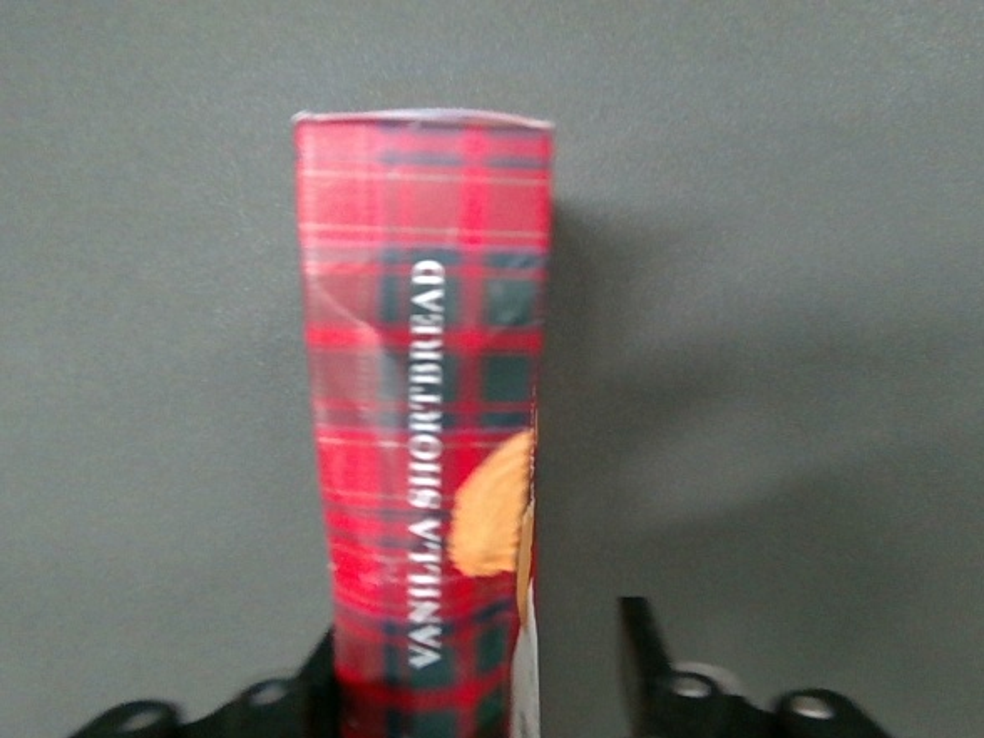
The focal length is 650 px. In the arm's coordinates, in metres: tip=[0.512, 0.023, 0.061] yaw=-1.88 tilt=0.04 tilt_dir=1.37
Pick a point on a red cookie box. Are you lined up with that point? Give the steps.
Red cookie box: at (427, 454)
Spot straight below the gripper: (492, 618)
Gap right in the image: about -0.005 m
Gap up in the image: about 0.054 m
Image right, in the arm's axes = (cos(yaw), sin(yaw)) = (cos(-1.88), sin(-1.88)) = (-0.304, -0.953)
Image up, in the arm's axes = (-sin(yaw), cos(yaw)) = (0.953, -0.304)
Move = gap right * image right + gap up * image up = -0.005 * (-0.304, -0.953) + 0.054 * (0.953, -0.304) = (0.053, -0.012) m
Goal = tip + move = (0.512, 0.023) + (0.053, -0.012) = (0.565, 0.011) m
Distance to move = sqrt(0.053^2 + (-0.012)^2) = 0.054 m
Lined up (within 0.02 m)? 0.054 >= 0.02, so no
